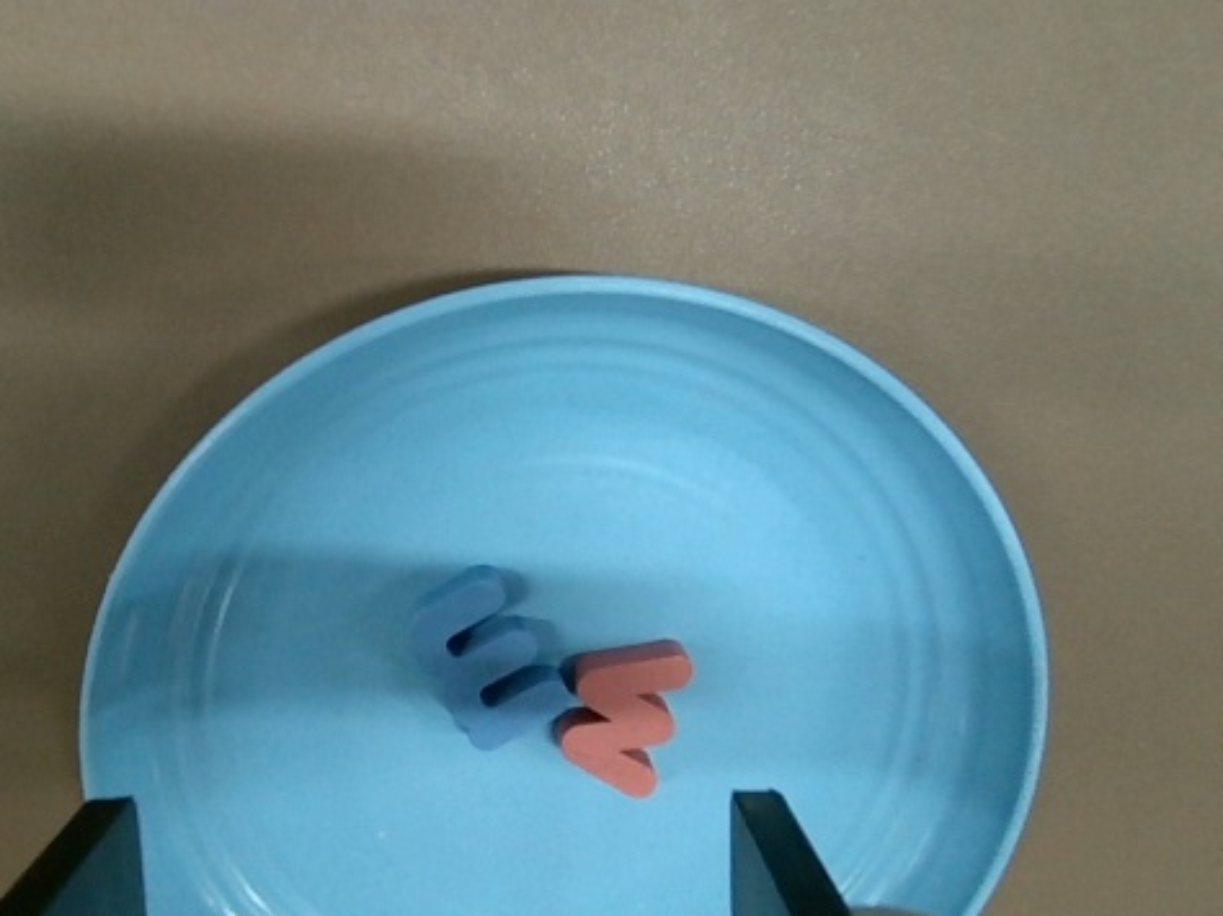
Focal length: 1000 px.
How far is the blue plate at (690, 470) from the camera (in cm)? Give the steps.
True size ~ 18.9 cm
Opposite edges: (89, 668), (1043, 668)
Size in pixels = 1043 - 89 = 954 px
Distance from the camera = focal length * true size / size in pixels = 1000 * 18.9 / 954 = 19.8 cm
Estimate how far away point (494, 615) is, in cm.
21.4
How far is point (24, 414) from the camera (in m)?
0.20
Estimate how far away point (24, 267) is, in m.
0.20
